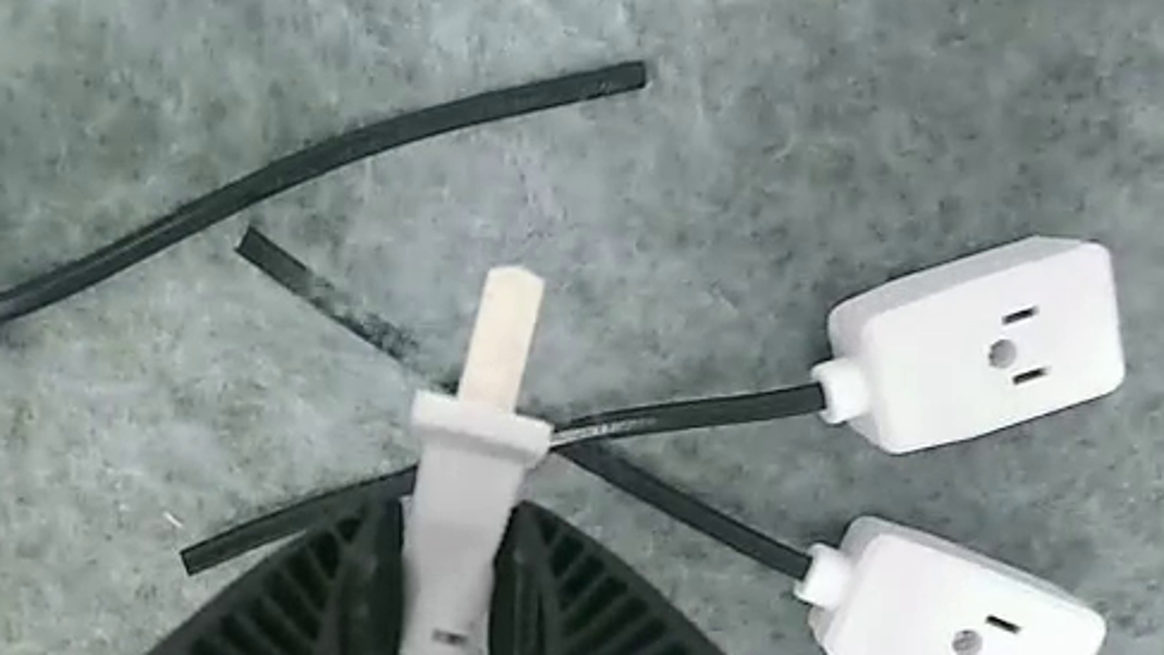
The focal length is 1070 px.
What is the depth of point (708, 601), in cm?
22.8
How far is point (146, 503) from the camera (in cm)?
21.5
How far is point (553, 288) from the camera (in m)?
0.212
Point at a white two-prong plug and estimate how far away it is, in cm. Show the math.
Location: (988, 340)
Edge pixels: (825, 391), (1115, 302)
Span in pixels = sqrt((1115 - 825)**2 + (391 - 302)**2) = 303 px
Actual span ~ 5.6 cm
Depth = focal length * actual span / span in pixels = 1070 * 5.6 / 303 = 19.8 cm
